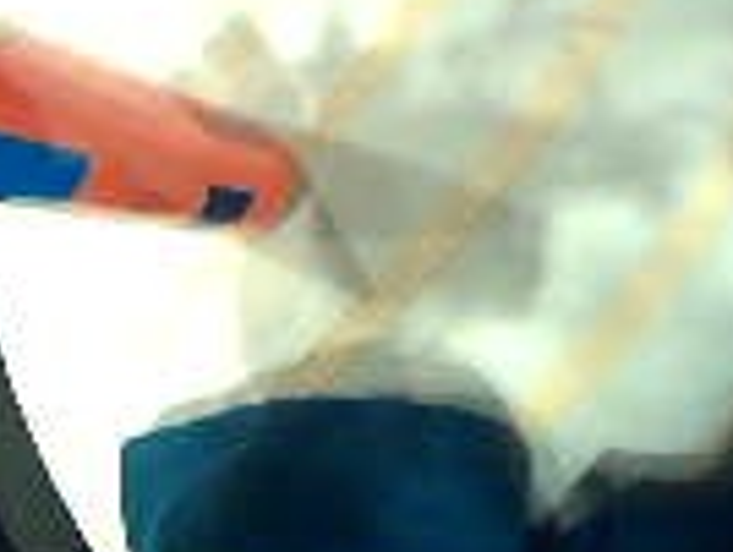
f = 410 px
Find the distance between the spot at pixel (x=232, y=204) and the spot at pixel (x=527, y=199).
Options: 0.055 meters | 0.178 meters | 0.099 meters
0.099 meters
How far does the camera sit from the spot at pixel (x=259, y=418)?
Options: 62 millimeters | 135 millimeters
135 millimeters
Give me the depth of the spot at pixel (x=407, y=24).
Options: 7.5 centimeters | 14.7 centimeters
14.7 centimeters
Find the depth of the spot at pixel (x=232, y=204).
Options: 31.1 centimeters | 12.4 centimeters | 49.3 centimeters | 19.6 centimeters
12.4 centimeters
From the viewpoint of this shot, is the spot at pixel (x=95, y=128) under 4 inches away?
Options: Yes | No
Yes
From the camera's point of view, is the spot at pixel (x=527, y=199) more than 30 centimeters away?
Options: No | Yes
No
